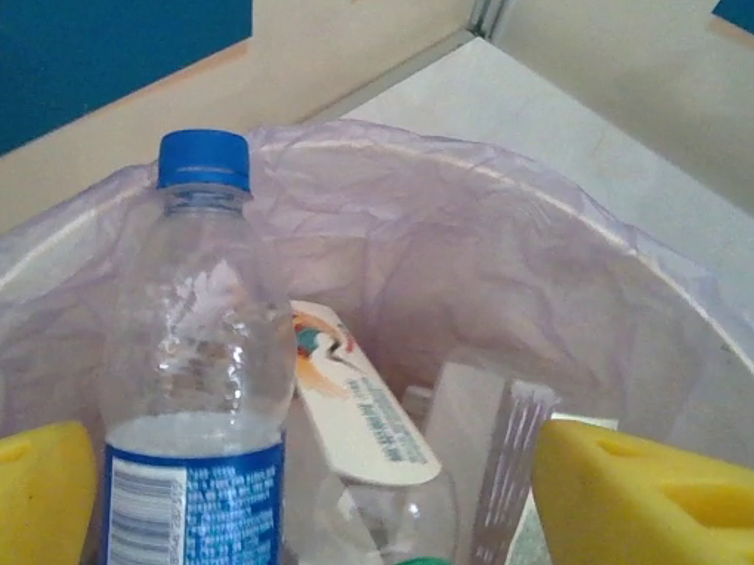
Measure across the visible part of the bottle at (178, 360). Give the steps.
Physical span ≈ 5.5 cm
Edges: (107, 360), (293, 362)
Apparent span = √((293 − 107)² + (362 − 360)²) = 186 px
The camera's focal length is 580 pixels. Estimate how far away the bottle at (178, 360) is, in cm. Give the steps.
Distance from the camera = focal length × physical span / apparent span = 580 × 5.5 / 186 = 17.2 cm
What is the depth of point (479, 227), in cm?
22.4
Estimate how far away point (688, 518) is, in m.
0.061
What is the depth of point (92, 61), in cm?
42.5
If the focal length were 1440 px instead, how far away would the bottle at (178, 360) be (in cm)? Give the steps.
Distance from the camera = focal length × physical span / apparent span = 1440 × 5.5 / 186 = 42.6 cm
